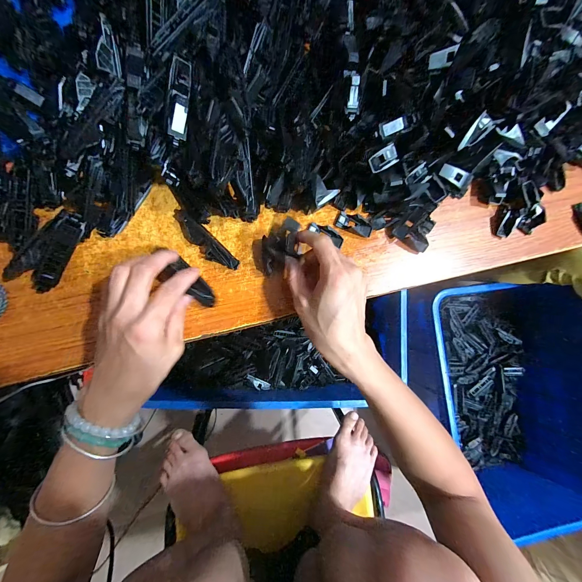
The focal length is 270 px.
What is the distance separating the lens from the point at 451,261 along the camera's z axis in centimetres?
32.3

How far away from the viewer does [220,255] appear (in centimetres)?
27.9

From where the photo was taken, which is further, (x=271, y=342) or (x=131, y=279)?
(x=271, y=342)

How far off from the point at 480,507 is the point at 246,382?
471mm

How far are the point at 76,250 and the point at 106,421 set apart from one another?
168mm

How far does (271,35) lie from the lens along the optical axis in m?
0.257

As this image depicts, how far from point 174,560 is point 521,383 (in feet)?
3.350

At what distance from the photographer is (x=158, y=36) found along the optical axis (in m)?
0.237

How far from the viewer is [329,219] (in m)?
0.311

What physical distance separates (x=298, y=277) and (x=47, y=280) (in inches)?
9.53

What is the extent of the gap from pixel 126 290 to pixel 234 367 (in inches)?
17.50

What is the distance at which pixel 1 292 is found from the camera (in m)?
0.260

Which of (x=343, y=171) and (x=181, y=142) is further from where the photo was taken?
(x=343, y=171)

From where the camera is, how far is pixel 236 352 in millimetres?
631

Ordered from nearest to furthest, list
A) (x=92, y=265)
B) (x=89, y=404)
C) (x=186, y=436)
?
(x=89, y=404) → (x=92, y=265) → (x=186, y=436)

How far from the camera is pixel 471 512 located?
24.5 centimetres

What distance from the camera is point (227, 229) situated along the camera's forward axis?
0.296 m

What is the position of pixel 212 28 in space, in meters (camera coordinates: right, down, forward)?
(-0.073, -0.245, 0.252)

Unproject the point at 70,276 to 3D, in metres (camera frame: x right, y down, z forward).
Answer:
(-0.221, -0.015, 0.270)

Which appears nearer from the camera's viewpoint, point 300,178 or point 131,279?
point 131,279

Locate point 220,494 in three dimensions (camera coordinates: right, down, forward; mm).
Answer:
(-111, 323, 426)

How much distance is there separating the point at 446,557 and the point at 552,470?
920 millimetres

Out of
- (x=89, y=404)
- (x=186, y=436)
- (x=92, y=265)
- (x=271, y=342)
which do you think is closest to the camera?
(x=89, y=404)
